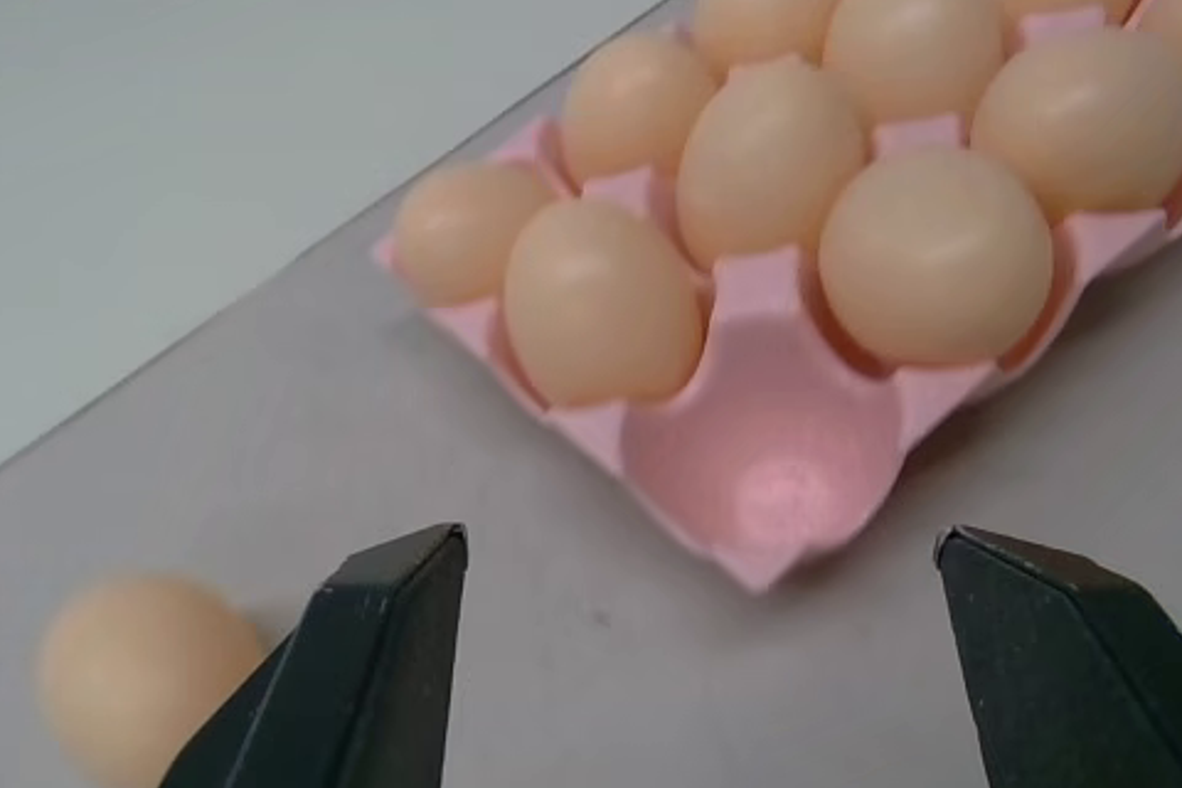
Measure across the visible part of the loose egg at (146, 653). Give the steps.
Real size ≈ 3.6 cm
Edge pixels: (66, 750), (204, 584)
Apparent size = sqrt((204 - 66)^2 + (750 - 584)^2) = 216 px
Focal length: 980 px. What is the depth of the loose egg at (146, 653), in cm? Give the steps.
Depth = focal length * real size / apparent size = 980 * 3.6 / 216 = 16.3 cm
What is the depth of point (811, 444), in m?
0.181
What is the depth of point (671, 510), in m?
0.172
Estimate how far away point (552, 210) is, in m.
0.186
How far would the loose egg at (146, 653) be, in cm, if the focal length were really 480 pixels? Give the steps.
Depth = focal length * real size / apparent size = 480 * 3.6 / 216 = 8.0 cm
